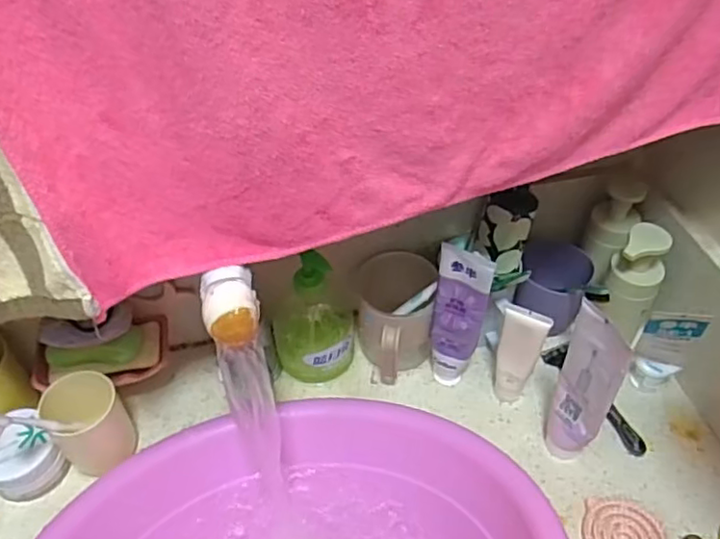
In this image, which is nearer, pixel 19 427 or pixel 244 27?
pixel 244 27

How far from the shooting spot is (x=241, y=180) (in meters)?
0.416

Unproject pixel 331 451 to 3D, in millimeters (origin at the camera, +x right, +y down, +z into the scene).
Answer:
(-29, 186, 652)

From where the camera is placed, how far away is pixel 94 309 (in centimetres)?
43.2

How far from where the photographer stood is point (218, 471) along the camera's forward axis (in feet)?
2.104

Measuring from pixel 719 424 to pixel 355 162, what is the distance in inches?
18.47

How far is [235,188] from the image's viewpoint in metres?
0.421

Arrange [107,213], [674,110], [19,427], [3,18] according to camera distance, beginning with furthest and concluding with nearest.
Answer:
1. [19,427]
2. [674,110]
3. [107,213]
4. [3,18]

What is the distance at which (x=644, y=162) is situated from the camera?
0.704 meters

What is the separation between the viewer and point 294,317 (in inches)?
26.41

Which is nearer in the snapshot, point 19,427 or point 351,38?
point 351,38

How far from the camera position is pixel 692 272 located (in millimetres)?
635

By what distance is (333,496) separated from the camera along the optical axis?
633mm

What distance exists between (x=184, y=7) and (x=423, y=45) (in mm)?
140

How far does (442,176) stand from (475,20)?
0.381 feet

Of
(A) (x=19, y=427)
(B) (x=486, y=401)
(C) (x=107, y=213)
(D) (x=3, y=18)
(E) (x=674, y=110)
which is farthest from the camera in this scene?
(B) (x=486, y=401)

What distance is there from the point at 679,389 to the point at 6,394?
68.1 centimetres

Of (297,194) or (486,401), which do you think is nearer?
(297,194)

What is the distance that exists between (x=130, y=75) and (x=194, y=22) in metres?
0.064

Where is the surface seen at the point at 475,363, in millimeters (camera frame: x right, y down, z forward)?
(129, 104, 710)

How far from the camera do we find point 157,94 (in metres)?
0.381

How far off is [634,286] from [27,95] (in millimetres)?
553

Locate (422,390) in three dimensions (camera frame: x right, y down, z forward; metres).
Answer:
(0.067, 0.129, 0.684)
